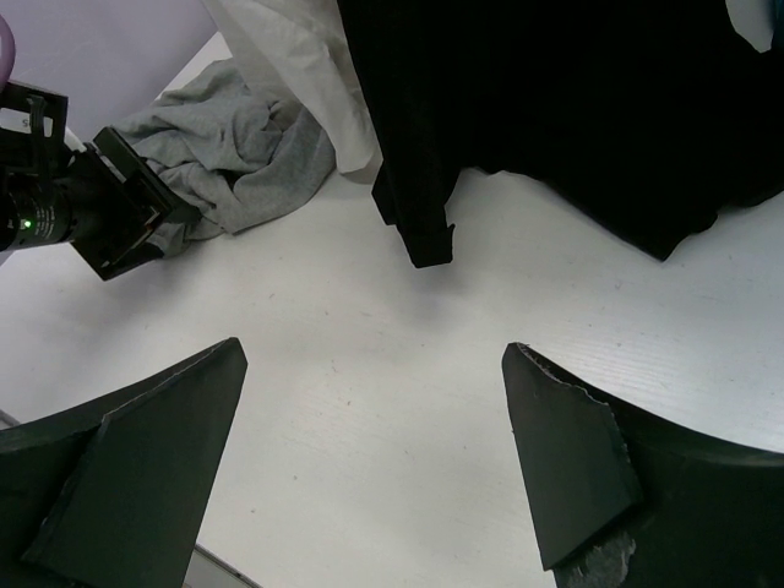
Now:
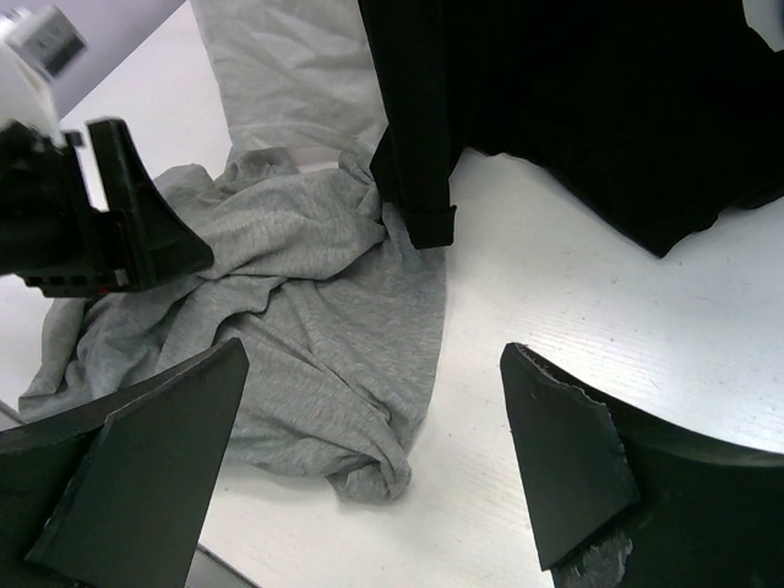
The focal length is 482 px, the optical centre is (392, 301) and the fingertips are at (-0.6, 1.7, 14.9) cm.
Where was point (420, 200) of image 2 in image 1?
[417, 221]
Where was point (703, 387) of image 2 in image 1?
[713, 386]
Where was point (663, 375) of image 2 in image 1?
[672, 376]
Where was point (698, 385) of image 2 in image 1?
[708, 384]
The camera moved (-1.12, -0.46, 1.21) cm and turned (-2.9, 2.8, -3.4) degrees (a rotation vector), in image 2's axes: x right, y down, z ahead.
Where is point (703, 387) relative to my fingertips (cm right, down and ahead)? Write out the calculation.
Match in image 1: (713, 386)
Lens distortion: small
With the camera's turn undone = (713, 386) rotated by (2.9, -2.8, 3.4) degrees = (673, 376)
Disparity in x = 673 - 703 = -30 px
Pixels from centre = 673 - 392 = 281 px
Depth = (focal length · move right - pixels from centre · move ahead) / disparity = (482 · (-1.12) - 281 · 1.21) / (-30) = (-539.84 - 340.01) / (-30) = -879.85 / (-30) = 29.3 cm
Right of the camera ≈ 19.2 cm
Down from the camera ≈ 5.3 cm
From the fingertips = (right, down, depth) - fingertips = (19.2, 5.3, 29.3) - (-0.6, 1.7, 14.9) = (19.8, 3.6, 14.4) cm
Between the fingers? no
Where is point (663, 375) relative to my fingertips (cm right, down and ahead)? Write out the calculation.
Match in image 1: (672, 376)
Lens distortion: small
With the camera's turn undone = (672, 376) rotated by (2.9, -2.8, 3.4) degrees = (635, 365)
Disparity in x = 635 - 663 = -28 px
Pixels from centre = 635 - 392 = 243 px
Depth = (focal length · move right - pixels from centre · move ahead) / disparity = (482 · (-1.12) - 243 · 1.21) / (-28) = (-539.84 - 294.03) / (-28) = -833.87 / (-28) = 29.8 cm
Right of the camera ≈ 17.0 cm
Down from the camera ≈ 4.6 cm
From the fingertips = (right, down, depth) - fingertips = (17.0, 4.6, 29.8) - (-0.6, 1.7, 14.9) = (17.6, 2.9, 14.9) cm
Between the fingers? no
